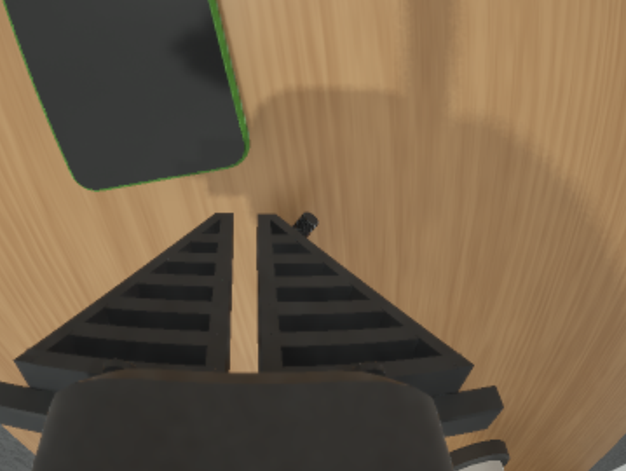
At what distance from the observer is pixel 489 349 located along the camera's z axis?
292 mm

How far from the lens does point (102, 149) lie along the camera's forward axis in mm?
158

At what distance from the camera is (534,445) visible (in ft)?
1.508

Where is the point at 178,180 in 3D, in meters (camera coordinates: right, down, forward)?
(-0.055, -0.022, 0.180)

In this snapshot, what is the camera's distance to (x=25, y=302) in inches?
8.73

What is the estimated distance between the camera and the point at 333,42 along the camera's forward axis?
151 mm

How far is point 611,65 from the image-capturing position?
0.168 metres

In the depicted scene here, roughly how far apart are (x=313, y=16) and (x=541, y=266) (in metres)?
0.193

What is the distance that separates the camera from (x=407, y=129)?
0.581 ft

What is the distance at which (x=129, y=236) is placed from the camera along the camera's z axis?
19.6cm

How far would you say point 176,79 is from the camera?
14.4 cm

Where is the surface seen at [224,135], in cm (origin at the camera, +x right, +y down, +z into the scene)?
(-3.2, -3.6, 16.0)

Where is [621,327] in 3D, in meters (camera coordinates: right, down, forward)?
(0.257, 0.088, 0.317)
